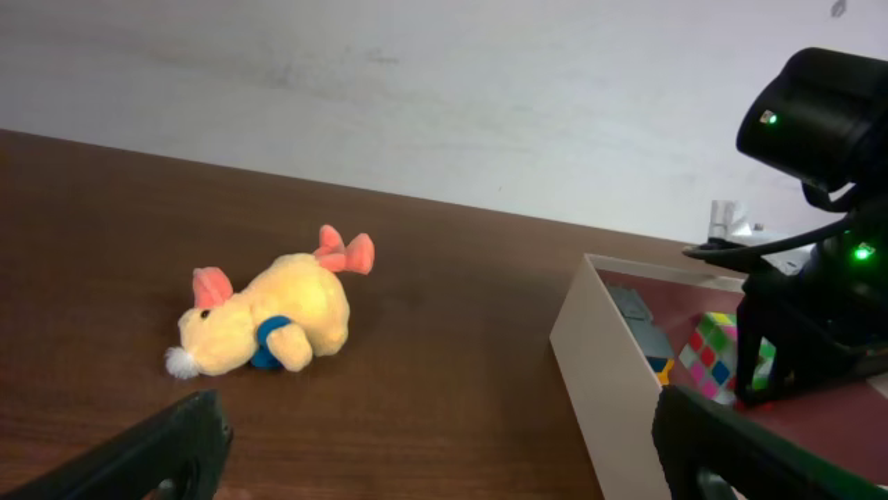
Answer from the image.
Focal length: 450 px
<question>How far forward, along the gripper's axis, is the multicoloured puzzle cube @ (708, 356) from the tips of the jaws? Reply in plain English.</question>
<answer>Close to 234 millimetres.</answer>
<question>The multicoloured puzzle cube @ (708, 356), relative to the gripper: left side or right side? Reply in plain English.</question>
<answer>right</answer>
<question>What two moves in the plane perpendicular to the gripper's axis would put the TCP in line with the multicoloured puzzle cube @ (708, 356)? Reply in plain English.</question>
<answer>Move 225 millimetres right and 177 millimetres down.</answer>
